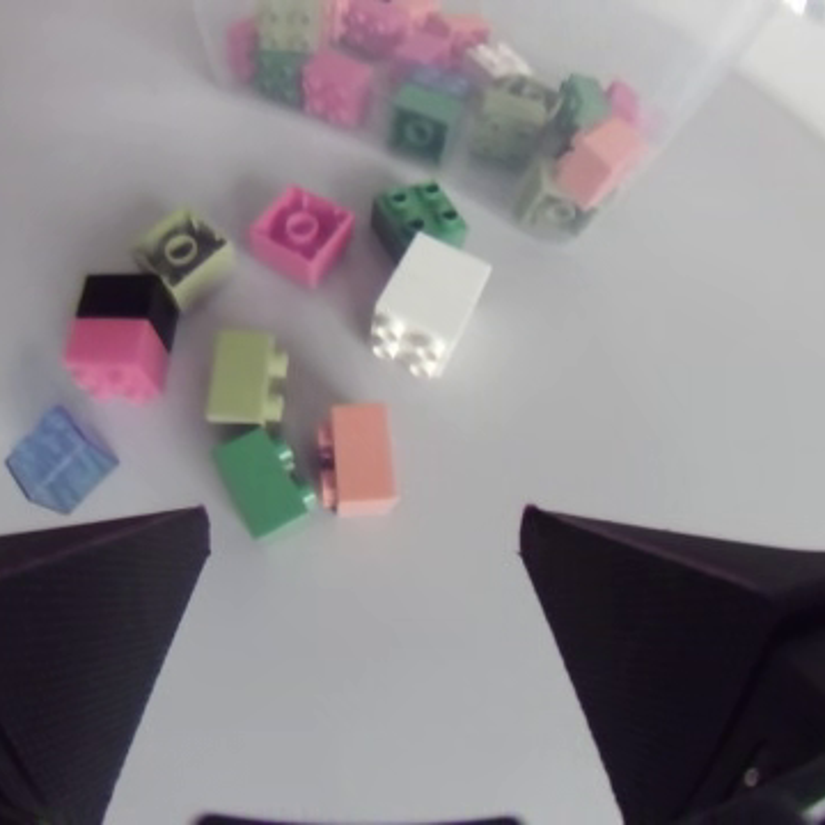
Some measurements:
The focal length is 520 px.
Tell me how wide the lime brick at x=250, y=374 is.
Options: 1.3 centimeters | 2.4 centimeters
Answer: 2.4 centimeters
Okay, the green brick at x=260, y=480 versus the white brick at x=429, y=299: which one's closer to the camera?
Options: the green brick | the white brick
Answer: the green brick
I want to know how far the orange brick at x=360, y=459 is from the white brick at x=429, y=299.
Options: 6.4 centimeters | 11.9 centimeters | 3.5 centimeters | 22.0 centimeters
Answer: 6.4 centimeters
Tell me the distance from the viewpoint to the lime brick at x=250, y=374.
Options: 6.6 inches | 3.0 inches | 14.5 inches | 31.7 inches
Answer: 6.6 inches
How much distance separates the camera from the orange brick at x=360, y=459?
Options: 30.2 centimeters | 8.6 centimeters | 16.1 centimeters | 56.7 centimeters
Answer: 16.1 centimeters
